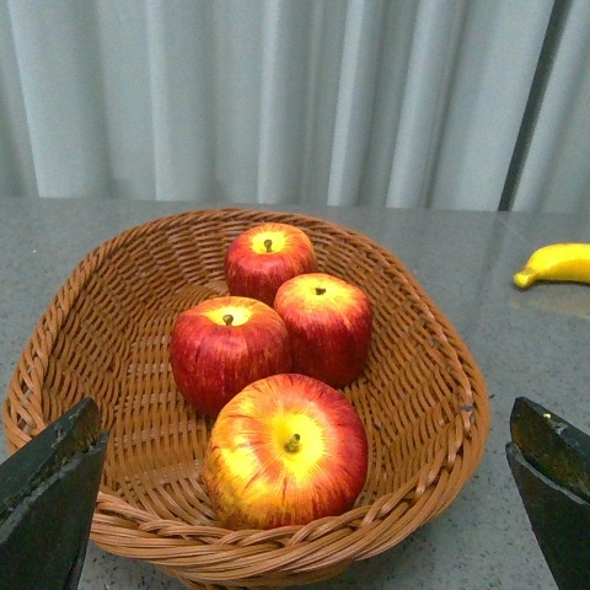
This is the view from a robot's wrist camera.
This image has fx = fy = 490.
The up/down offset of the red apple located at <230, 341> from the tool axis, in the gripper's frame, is 7.8 cm down.
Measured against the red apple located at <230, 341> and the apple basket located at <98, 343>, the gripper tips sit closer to the red apple.
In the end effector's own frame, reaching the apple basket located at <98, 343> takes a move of 11.0 cm left, 11.5 cm down and 18.9 cm forward.
